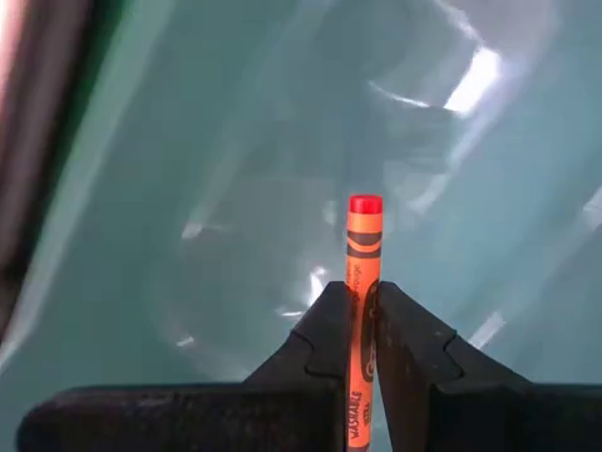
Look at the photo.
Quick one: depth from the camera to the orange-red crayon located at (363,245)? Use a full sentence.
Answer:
The camera sees the orange-red crayon located at (363,245) at a depth of 3.8 in.
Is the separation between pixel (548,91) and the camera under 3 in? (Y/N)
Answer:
N
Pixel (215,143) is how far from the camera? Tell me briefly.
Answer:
The z-distance from the camera to pixel (215,143) is 6.6 in.
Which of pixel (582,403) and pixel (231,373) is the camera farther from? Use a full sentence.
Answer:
When pixel (582,403) and pixel (231,373) are compared by camera distance, the farther is pixel (231,373).
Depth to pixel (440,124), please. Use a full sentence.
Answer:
In this image, the depth of pixel (440,124) is roughly 6.3 in.
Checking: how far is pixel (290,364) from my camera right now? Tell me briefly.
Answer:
Pixel (290,364) is at a depth of 2.5 in.
